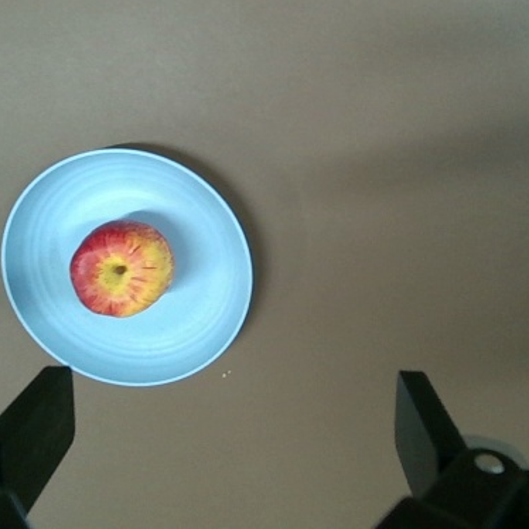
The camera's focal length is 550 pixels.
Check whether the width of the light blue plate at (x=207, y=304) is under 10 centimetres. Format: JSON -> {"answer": false}
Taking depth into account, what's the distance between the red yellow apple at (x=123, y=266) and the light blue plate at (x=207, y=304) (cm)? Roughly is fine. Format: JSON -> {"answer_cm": 9}
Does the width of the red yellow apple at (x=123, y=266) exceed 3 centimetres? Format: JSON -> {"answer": true}
